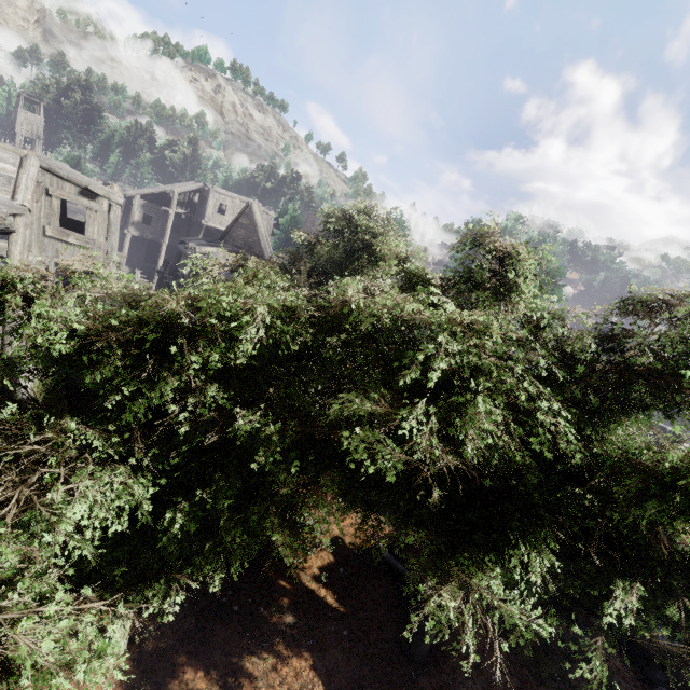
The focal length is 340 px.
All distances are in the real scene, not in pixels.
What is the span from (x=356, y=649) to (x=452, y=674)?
199 centimetres

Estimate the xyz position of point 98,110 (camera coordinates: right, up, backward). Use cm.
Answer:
(-4610, 4388, -6456)

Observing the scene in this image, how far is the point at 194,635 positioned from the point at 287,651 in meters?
1.89

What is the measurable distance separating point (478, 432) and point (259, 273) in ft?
14.1

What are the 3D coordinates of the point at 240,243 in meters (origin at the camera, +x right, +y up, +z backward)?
(-6.55, 6.42, -21.73)

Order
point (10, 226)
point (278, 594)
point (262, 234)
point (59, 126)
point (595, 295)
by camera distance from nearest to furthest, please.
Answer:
point (278, 594) → point (10, 226) → point (262, 234) → point (59, 126) → point (595, 295)

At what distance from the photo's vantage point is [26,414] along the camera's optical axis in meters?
4.06

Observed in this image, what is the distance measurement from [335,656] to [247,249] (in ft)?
63.0

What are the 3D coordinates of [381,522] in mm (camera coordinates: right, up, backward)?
(643, -3157, -6141)

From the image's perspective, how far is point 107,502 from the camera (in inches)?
146

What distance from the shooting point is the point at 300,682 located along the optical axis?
6512 millimetres

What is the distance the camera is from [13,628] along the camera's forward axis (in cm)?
236

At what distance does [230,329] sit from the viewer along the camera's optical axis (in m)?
3.77

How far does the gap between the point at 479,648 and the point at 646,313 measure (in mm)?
7831

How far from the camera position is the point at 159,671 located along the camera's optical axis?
21.0 feet

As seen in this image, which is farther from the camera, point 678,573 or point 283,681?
point 283,681

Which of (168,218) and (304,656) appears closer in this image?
(304,656)

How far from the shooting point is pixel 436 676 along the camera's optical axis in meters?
6.91

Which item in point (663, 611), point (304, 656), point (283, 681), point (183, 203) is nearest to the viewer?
point (663, 611)

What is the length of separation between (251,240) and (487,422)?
19.6m

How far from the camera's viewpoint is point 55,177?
1099 centimetres

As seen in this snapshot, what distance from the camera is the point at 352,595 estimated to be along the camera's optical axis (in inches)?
327

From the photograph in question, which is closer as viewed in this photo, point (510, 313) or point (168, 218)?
point (510, 313)
